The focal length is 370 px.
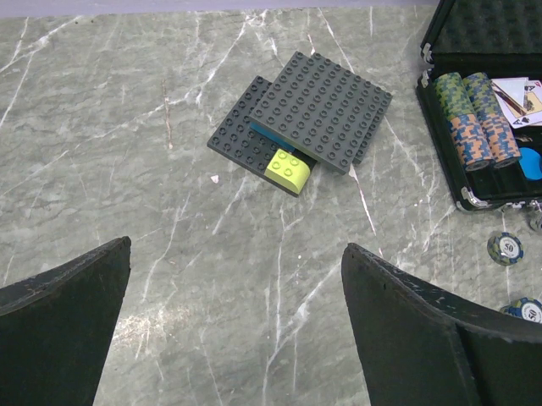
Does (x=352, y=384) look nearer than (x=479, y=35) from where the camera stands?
Yes

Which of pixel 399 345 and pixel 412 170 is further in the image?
pixel 412 170

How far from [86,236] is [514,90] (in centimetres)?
60.7

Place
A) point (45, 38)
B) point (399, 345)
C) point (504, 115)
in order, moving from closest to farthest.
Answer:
1. point (399, 345)
2. point (45, 38)
3. point (504, 115)

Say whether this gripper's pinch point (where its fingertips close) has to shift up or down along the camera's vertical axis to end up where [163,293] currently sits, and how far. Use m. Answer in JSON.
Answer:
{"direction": "down", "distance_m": 0.078}

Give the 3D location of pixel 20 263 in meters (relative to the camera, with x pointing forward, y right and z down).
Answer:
(0.361, -0.259, 0.063)

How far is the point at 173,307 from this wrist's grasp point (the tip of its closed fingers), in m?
0.261

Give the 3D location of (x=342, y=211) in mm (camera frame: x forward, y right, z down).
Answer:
(457, 87, 10)

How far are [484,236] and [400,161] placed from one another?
5.59 inches

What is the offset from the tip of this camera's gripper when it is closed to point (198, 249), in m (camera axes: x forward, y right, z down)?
(0.255, -0.066, 0.033)

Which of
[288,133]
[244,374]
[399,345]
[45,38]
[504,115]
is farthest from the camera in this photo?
[504,115]

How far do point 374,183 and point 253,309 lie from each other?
0.226 meters

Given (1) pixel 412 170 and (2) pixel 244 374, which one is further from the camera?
(1) pixel 412 170

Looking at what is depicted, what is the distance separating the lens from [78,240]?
381 millimetres

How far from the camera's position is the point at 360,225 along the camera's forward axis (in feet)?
1.491

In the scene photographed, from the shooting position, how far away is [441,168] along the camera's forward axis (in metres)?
0.510

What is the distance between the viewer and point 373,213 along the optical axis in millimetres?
464

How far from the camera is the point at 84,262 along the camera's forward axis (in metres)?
0.109

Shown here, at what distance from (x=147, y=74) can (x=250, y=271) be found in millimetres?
289

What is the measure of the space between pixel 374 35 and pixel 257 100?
0.241m

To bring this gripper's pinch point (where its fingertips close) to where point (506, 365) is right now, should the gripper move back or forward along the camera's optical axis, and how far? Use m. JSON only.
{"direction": "back", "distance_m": 0.092}

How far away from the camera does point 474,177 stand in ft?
1.646

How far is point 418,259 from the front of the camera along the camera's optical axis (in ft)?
1.488

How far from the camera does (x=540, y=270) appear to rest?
0.482 meters

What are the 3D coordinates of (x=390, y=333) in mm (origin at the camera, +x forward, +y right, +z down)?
(99, 32, 35)

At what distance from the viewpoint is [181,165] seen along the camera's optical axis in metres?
0.436

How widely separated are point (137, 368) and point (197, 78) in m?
0.359
